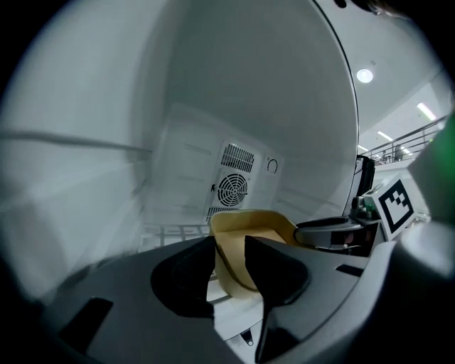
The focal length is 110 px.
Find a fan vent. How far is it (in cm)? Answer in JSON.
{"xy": [237, 158], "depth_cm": 24.6}
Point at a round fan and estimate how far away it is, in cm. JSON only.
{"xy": [232, 188], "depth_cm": 24.5}
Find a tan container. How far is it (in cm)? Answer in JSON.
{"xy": [229, 227], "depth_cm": 14.9}
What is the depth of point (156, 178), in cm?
17.0
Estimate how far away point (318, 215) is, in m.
0.225
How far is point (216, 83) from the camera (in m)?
0.097
